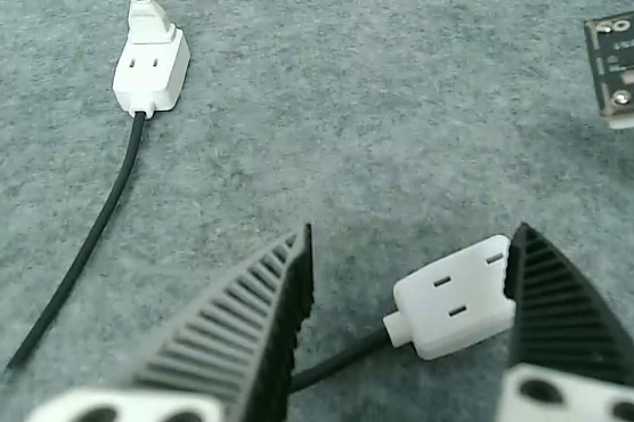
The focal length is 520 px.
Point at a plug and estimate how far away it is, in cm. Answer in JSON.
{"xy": [151, 73], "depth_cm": 24.1}
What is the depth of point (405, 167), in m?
0.23
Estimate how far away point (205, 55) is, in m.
0.26
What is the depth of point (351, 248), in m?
0.21
